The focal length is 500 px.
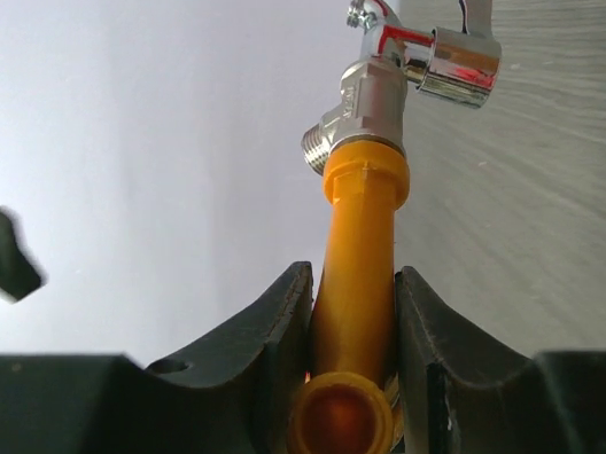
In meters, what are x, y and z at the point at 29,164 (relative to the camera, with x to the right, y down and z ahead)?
(-0.346, -0.080, 0.672)

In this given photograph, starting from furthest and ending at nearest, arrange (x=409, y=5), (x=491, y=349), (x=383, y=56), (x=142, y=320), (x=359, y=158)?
(x=142, y=320) > (x=409, y=5) > (x=383, y=56) > (x=359, y=158) > (x=491, y=349)

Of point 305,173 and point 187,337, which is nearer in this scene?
point 305,173

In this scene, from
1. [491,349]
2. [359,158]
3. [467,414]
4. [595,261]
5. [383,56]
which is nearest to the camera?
[467,414]

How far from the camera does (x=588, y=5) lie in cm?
22.9

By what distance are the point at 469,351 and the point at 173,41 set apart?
0.633 m

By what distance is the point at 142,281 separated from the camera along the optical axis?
0.750m

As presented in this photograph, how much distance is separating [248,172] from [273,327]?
61.7 cm

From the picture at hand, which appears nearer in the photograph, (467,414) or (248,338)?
(467,414)

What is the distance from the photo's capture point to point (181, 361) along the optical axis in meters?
0.081

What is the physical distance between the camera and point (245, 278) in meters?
0.765

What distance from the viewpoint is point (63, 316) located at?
0.758 metres

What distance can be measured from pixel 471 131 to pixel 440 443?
33.8 cm

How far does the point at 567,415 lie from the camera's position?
33 mm

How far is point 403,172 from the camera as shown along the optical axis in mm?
148

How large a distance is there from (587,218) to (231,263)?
1.899ft

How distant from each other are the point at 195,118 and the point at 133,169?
0.353 ft

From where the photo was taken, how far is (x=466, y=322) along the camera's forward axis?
0.096 metres

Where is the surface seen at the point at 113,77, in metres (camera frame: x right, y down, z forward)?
(-0.234, -0.186, 0.641)

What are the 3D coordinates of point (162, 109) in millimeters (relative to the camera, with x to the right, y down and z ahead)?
(-179, -152, 660)

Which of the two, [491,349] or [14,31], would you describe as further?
[14,31]

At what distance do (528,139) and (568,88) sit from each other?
45 millimetres

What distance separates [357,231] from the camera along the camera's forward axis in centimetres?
13.1
